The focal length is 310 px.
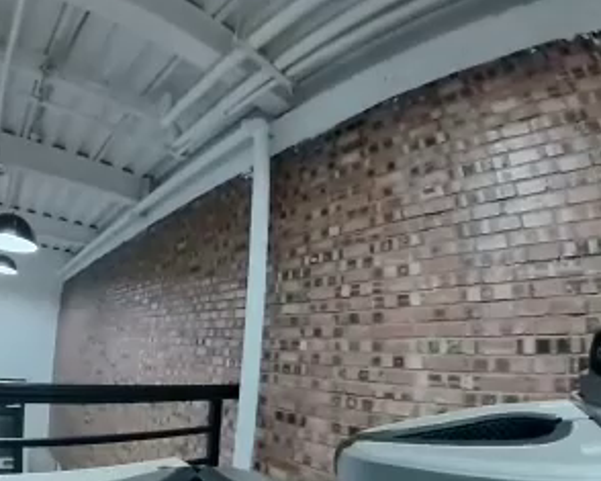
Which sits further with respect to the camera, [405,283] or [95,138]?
[95,138]

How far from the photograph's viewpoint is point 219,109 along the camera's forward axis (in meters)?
1.941

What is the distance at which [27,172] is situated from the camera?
2263 mm

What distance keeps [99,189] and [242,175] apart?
5.626ft

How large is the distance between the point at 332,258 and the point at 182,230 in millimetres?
1538

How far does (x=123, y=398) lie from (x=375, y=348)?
1.121 metres

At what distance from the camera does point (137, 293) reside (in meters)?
2.811

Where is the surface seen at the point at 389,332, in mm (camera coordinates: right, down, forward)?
(385, 368, 1301)

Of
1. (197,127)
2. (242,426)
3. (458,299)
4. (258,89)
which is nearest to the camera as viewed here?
(458,299)

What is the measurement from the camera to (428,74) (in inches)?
61.72

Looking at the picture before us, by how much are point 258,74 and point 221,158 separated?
0.864 m

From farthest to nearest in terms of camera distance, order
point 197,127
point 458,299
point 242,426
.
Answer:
point 197,127 > point 242,426 > point 458,299

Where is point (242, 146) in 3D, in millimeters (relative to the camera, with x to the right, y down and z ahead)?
(-400, -703, 2304)

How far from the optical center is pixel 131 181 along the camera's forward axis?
10.328 feet

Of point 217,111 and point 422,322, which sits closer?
point 422,322

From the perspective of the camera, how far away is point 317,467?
3.986ft

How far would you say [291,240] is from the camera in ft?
5.862

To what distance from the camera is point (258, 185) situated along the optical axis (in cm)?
181.3

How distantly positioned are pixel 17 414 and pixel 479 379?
7.646 meters

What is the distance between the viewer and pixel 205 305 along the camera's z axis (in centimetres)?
207.2

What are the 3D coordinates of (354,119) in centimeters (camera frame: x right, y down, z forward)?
(30.8, -65.5, 177.3)

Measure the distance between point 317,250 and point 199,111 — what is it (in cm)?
152.9

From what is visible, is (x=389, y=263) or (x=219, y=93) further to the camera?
(x=219, y=93)
